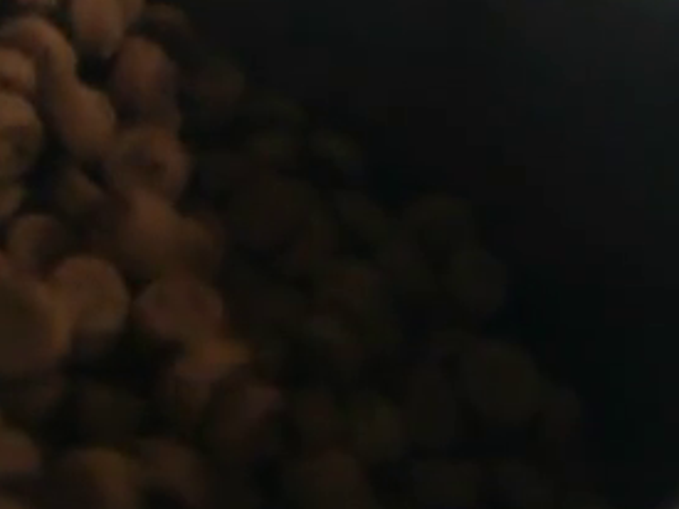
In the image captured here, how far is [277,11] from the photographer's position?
12.9 cm

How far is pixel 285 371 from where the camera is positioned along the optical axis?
104mm

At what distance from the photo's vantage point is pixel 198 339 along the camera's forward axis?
0.106m

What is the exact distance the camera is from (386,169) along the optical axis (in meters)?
0.136

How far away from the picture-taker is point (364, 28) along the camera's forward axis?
0.129m

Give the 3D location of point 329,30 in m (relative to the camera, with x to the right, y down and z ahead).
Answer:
(-0.001, -0.024, 0.130)

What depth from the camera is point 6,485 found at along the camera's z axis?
0.092 meters

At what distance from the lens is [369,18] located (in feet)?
0.420

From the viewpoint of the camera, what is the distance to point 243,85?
13.1 centimetres

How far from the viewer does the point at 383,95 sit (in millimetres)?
132
